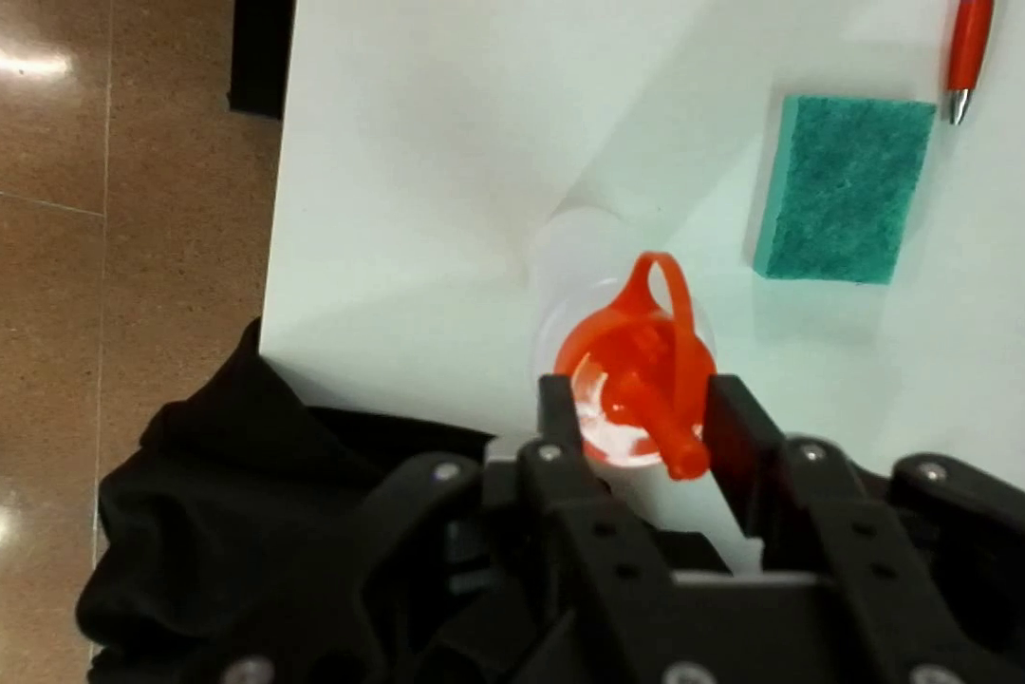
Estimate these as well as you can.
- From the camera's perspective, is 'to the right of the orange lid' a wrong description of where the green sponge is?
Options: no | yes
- no
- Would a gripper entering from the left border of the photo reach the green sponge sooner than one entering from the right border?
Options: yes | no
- no
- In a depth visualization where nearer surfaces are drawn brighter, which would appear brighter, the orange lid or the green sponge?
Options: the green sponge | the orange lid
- the orange lid
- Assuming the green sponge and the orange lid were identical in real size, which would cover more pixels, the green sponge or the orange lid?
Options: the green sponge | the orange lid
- the orange lid
